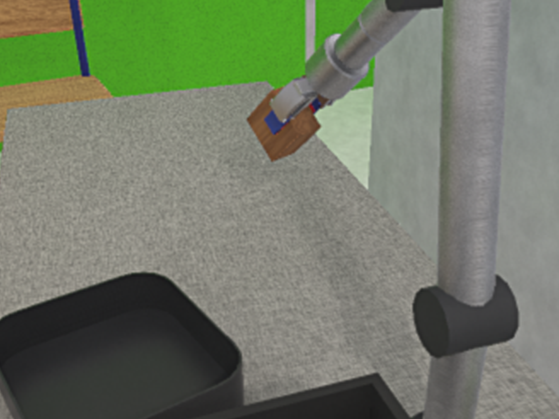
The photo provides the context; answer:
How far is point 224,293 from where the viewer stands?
2.835 feet

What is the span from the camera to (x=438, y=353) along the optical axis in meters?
0.53

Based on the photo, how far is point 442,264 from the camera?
0.52 meters

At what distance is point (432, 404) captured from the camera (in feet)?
1.87

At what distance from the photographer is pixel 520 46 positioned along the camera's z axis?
1.14 m

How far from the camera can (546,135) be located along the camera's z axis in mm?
1104
